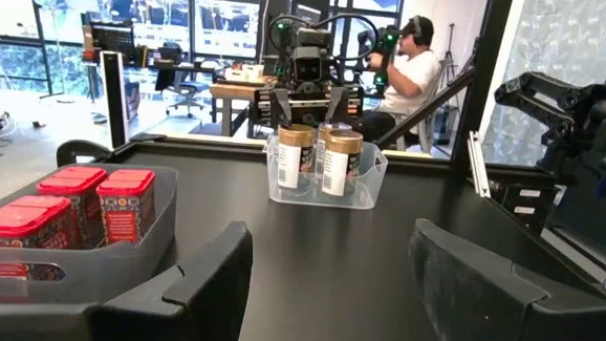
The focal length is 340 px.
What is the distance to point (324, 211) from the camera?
0.462 m

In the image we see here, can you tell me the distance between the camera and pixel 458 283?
7.7 cm

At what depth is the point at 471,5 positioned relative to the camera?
114.04 inches

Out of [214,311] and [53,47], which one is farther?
[53,47]

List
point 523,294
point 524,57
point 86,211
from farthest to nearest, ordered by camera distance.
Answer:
point 524,57
point 86,211
point 523,294

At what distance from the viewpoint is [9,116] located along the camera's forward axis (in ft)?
10.361

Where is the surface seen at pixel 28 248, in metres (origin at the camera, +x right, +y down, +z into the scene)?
(-0.218, 0.062, 0.263)

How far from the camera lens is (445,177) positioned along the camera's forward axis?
0.622m

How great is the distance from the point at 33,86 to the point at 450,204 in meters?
4.052

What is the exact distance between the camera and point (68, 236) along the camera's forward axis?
1.014 ft

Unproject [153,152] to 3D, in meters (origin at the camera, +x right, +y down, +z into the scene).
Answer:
(-0.270, -0.032, 0.609)

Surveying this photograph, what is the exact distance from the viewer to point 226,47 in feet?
9.887

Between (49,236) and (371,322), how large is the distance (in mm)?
285

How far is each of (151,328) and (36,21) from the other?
4.036 metres

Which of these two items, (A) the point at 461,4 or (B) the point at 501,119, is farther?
(A) the point at 461,4

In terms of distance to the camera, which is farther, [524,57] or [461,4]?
[461,4]

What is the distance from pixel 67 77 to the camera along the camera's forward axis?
3.229 m

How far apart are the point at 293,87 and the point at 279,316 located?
0.341m

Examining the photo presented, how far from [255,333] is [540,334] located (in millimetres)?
246

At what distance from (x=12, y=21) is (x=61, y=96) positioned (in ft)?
2.311

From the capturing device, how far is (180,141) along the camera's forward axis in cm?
67.5

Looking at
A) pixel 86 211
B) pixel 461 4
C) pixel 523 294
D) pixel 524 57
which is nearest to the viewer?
pixel 523 294

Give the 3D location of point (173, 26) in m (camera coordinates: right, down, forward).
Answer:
(-1.146, -1.268, 3.000)
